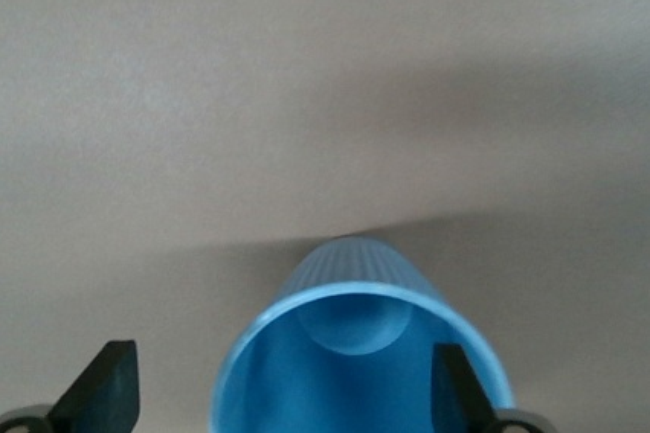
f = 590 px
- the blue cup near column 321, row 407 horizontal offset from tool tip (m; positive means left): -0.010
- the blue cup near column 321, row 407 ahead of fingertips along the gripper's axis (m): 0.047
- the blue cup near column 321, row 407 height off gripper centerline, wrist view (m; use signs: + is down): +0.031
